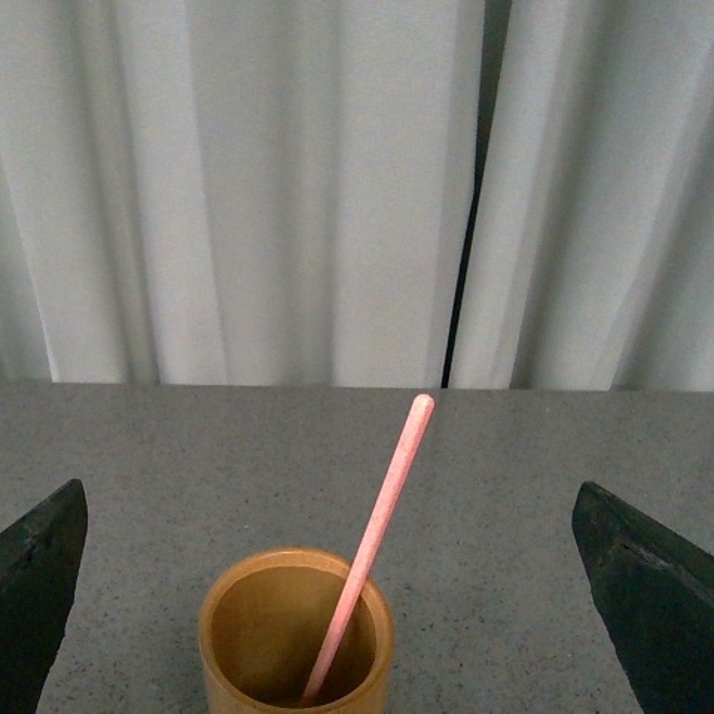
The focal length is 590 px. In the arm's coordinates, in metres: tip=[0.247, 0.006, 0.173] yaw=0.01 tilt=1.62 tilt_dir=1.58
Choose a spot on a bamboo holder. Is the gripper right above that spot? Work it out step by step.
Bamboo holder: at (296, 631)
Going straight down, the gripper lands: below the image
Gap right in the image ~ 0.000 m
Gap up in the image ~ 0.128 m
Image right, in the arm's axes = (cos(yaw), sin(yaw)) = (cos(0.01), sin(0.01)) = (1.000, 0.010)
Image up, in the arm's axes = (-sin(yaw), cos(yaw)) = (-0.010, 1.000)
Move = gap right * image right + gap up * image up = 0.000 * (1.000, 0.010) + 0.128 * (-0.010, 1.000) = (-0.001, 0.128) m
New position = tip + move = (0.247, 0.006) + (-0.001, 0.128) = (0.246, 0.134) m
Length of the move = sqrt((-0.001)**2 + 0.128**2) = 0.128 m
Lined up (within 0.02 m)? 0.128 >= 0.02, so no
